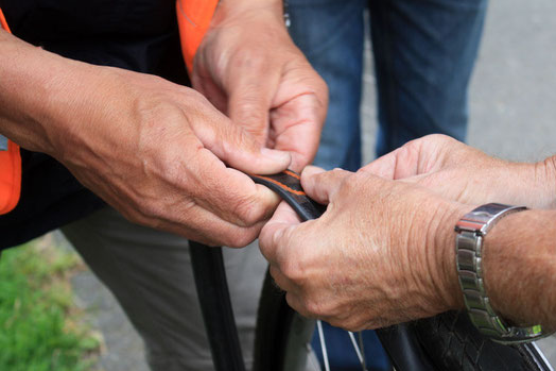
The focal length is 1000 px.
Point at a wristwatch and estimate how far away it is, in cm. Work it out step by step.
Location: (475, 272)
Edges: (470, 212), (501, 342)
Span in pixels = √((501 - 470)² + (342 - 212)²) = 134 px
Actual span ≈ 7.0 cm
Distance from the camera = focal length × actual span / span in pixels = 1000 × 7.0 / 134 = 52.2 cm
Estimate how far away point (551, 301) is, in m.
0.492
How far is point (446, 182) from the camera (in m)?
0.618
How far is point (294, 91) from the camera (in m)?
0.720
